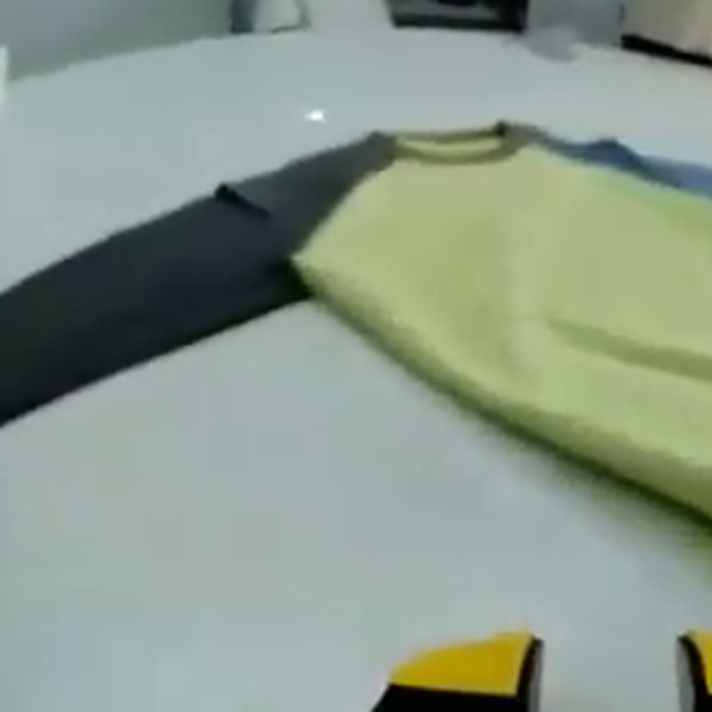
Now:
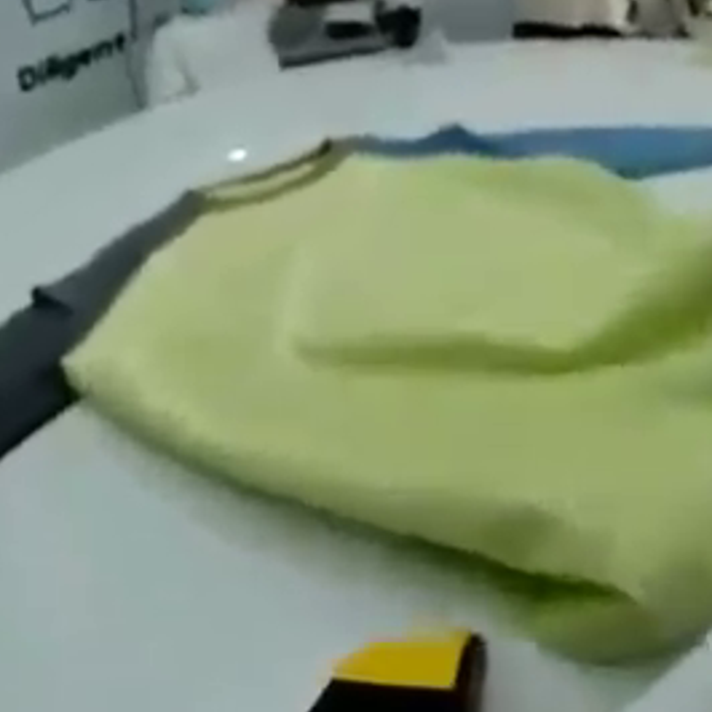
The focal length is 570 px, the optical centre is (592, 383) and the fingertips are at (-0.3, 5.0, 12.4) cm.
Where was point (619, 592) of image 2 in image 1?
out of view
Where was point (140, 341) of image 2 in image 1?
[370, 261]
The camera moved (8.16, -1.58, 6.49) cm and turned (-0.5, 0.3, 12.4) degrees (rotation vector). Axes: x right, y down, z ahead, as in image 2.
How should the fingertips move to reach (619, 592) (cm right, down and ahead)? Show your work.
In image 1: out of view, so can't triangulate
Estimated depth ≈ 13.0 cm
Right of the camera ≈ 0.7 cm
Down from the camera ≈ 5.0 cm
Offset = (right, down, depth) − fingertips = (0.7, 5.0, 13.0) − (-0.3, 5.0, 12.4) = (1.0, 0.0, 0.6) cm
Between the fingers? maybe
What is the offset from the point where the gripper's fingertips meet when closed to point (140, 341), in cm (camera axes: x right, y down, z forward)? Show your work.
In image 1: (370, 261)
Lens distortion: too large to triangulate
Estimated depth ≈ 18.7 cm
Right of the camera ≈ -19.4 cm
Down from the camera ≈ -1.8 cm
Offset = (right, down, depth) − fingertips = (-19.4, -1.8, 18.7) − (-0.3, 5.0, 12.4) = (-19.1, -6.8, 6.3) cm
Between the fingers? no
